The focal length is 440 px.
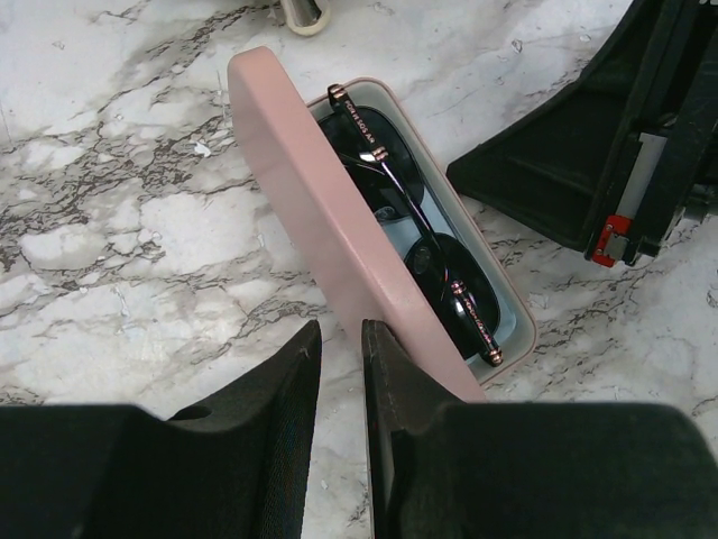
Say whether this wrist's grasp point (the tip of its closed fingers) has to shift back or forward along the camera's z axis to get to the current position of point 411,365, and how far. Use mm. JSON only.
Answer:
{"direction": "back", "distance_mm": 48}

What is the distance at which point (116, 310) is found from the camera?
215mm

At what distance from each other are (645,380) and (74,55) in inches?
13.63

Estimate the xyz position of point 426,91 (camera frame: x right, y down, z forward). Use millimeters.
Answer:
(35, -101, 241)

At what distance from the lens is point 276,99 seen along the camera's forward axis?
0.147 metres

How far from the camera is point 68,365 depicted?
0.688ft

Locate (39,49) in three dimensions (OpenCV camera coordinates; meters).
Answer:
(-0.169, -0.118, 0.228)

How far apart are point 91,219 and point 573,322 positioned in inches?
9.99

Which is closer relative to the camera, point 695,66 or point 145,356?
point 695,66

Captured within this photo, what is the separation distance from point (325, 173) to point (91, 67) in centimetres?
17.1

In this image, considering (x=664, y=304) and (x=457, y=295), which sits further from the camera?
(x=664, y=304)

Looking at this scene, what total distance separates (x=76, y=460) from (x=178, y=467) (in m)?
0.013

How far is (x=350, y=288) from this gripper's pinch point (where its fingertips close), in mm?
18

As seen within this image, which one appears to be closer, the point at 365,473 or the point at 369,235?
the point at 369,235

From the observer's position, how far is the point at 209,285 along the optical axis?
21.9cm

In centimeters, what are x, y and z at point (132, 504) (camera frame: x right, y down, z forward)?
(-1.8, 1.8, 3.4)

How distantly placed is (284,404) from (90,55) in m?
0.242

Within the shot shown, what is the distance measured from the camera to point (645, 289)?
236 millimetres

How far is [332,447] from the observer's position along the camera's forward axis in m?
0.214

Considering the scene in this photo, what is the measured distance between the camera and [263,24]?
0.239 m

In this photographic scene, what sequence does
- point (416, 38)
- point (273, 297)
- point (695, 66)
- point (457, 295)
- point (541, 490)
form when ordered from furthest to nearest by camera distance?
point (416, 38)
point (273, 297)
point (457, 295)
point (695, 66)
point (541, 490)

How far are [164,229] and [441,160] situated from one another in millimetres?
149

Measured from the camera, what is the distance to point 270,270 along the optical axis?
0.223 metres

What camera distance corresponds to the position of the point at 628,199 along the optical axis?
0.496ft

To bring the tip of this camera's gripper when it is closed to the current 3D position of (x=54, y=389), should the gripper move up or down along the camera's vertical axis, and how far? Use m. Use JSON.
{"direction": "down", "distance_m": 0.036}

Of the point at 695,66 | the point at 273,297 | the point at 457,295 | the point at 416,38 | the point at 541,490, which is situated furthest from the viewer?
the point at 416,38

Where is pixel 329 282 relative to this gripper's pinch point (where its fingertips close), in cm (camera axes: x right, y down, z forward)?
(-0.7, -1.6, 3.1)
